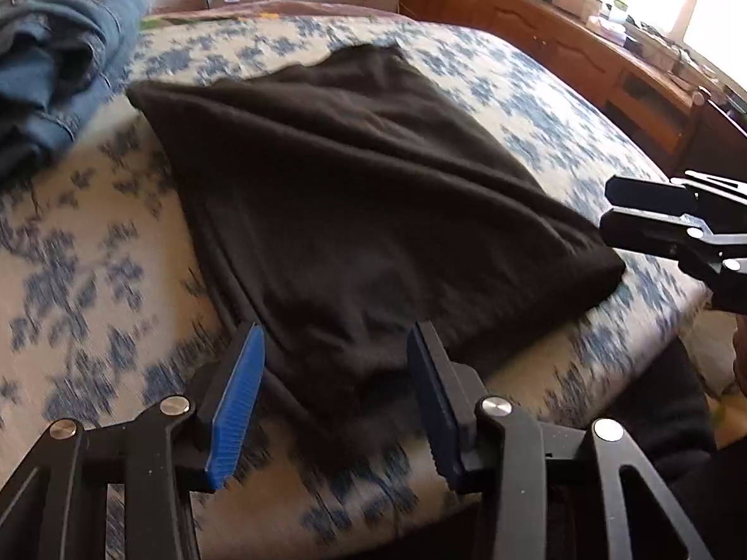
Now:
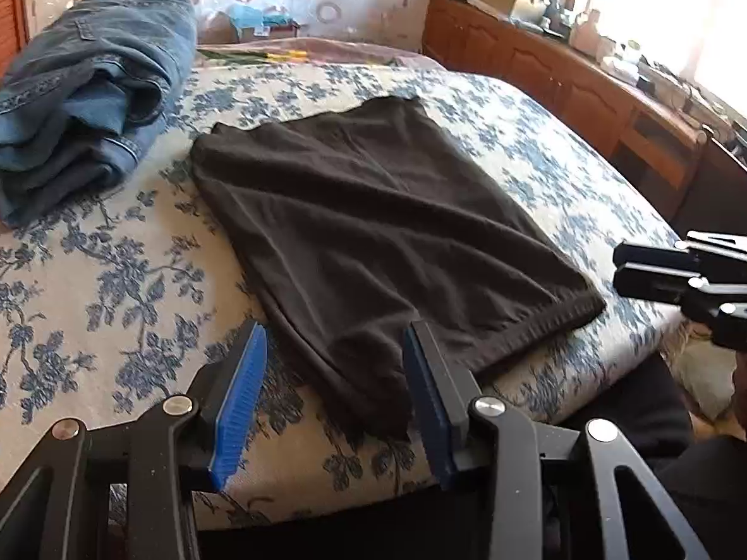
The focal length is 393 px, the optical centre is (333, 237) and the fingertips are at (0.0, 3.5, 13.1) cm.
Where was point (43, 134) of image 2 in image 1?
out of view
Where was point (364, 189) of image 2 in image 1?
[338, 147]
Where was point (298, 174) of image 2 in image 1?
[259, 133]
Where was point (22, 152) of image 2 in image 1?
out of view
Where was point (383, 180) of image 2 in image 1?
[360, 136]
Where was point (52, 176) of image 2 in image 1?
out of view
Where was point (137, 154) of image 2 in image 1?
[72, 128]
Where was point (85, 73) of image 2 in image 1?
[5, 39]
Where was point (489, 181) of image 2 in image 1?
[488, 139]
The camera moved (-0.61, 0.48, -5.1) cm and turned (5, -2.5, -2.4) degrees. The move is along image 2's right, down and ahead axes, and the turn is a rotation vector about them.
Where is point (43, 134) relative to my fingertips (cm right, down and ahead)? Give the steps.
Same point in image 1: out of view, so can't triangulate
Estimated depth ≈ 20.4 cm
Right of the camera ≈ -19.5 cm
Down from the camera ≈ -7.0 cm
From the fingertips = (right, down, depth) - fingertips = (-19.5, -7.0, 20.4) - (0.0, 3.5, 13.1) = (-19.5, -10.5, 7.3) cm
Would closing now pinch that exact spot? no
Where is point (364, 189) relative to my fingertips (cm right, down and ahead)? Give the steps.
Same point in image 1: (338, 147)
Lens distortion: small
With the camera's turn undone = (338, 147) rotated by (-5, 2.5, 2.4) degrees = (358, 183)
Disparity in x = 358 - 364 = -6 px, too small to triangulate
Estimated depth ≈ 25.4 cm
Right of the camera = (x - centre x) × depth / focal length = (364 - 333) × 25.4 / 393 = 2.0 cm
Down from the camera = (y - centre y) × depth / focal length = (189 - 237) × 25.4 / 393 = -3.1 cm
From the fingertips = (right, down, depth) - fingertips = (2.0, -3.1, 25.4) - (0.0, 3.5, 13.1) = (2.0, -6.6, 12.3) cm
Would closing now pinch that exact spot? no
